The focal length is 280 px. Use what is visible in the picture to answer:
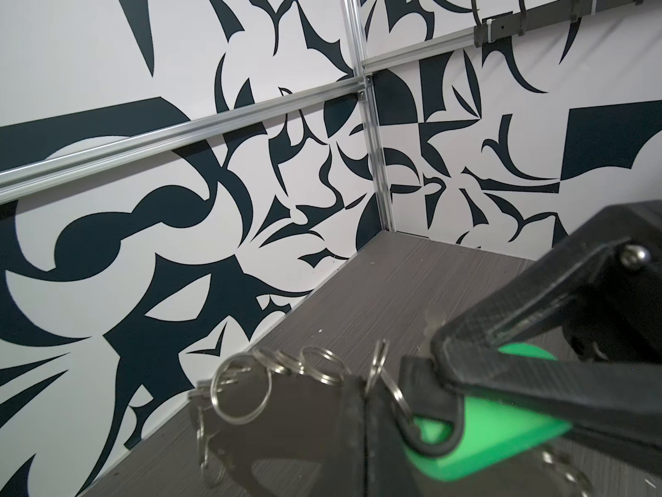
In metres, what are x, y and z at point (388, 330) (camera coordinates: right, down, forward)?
(0.119, 0.152, 0.551)

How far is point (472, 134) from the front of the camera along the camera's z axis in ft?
2.029

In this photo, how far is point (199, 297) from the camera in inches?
22.78

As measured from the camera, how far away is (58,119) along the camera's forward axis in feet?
1.339

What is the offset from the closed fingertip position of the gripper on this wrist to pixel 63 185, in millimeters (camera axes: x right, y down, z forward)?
(-375, -130, 331)

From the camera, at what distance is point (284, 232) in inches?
27.02

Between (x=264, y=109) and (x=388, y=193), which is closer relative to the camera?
(x=264, y=109)

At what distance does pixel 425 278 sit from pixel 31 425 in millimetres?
694

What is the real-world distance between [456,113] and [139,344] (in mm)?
780

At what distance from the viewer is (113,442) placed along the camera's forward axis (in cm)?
52.3

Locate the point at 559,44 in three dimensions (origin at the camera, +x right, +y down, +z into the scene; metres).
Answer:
(0.410, -0.341, 0.440)

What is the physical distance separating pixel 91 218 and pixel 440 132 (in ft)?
2.327

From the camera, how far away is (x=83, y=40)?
1.333 ft

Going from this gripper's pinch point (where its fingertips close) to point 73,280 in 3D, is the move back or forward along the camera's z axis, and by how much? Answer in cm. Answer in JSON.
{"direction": "forward", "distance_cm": 35.9}

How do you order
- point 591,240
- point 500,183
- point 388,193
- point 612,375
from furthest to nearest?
point 388,193 → point 500,183 → point 591,240 → point 612,375

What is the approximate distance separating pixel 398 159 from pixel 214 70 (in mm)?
503

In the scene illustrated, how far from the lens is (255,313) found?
665 mm

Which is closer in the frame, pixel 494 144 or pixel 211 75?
pixel 211 75

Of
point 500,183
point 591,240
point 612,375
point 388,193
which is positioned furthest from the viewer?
point 388,193

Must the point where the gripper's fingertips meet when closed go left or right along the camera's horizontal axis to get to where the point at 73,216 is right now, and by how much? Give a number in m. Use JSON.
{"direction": "left", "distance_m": 0.373}

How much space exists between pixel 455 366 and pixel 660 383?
0.139ft

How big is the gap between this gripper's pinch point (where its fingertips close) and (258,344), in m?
0.577

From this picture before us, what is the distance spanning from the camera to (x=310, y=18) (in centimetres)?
62.1

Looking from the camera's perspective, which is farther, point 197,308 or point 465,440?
point 197,308

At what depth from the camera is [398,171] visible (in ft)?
2.703

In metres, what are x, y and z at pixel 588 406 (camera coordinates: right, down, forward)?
(0.059, 0.034, 0.058)

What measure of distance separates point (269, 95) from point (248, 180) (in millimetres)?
175
